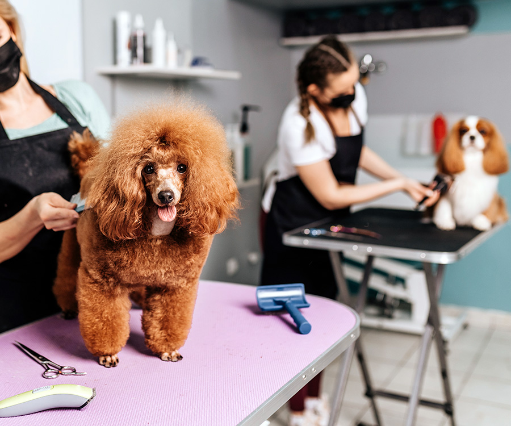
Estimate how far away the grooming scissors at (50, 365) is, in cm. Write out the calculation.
Opposite edges: (13, 343), (84, 375)
Actual span parallel to the image plane ~ 13.5 cm
Span in pixels = sqrt((84 - 13)**2 + (375 - 343)**2) = 78 px
Focal length ~ 540 px
Depth = focal length * actual span / span in pixels = 540 * 13.5 / 78 = 93.5 cm
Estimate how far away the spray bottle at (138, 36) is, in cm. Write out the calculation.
Opposite edges: (137, 13), (137, 64)
Actual span parallel to the image plane ~ 20.8 cm
Span in pixels = 64 - 13 = 51 px
Depth = focal length * actual span / span in pixels = 540 * 20.8 / 51 = 220.2 cm
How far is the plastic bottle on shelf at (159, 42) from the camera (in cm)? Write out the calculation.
Opposite edges: (159, 17), (158, 66)
Actual span parallel to the image plane ~ 20.4 cm
Span in pixels = sqrt((159 - 158)**2 + (66 - 17)**2) = 49 px
Depth = focal length * actual span / span in pixels = 540 * 20.4 / 49 = 224.8 cm
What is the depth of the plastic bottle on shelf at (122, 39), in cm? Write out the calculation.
Opposite edges: (122, 10), (122, 67)
Actual span parallel to the image plane ~ 22.9 cm
Span in pixels = 67 - 10 = 57 px
Depth = focal length * actual span / span in pixels = 540 * 22.9 / 57 = 216.9 cm
